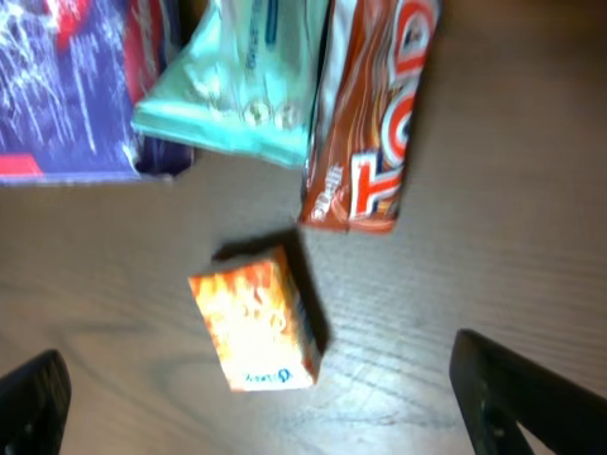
Among the purple foil packet near (55, 62) and the pale green packet near (229, 101), the end effector's fingertips are closer to the pale green packet.
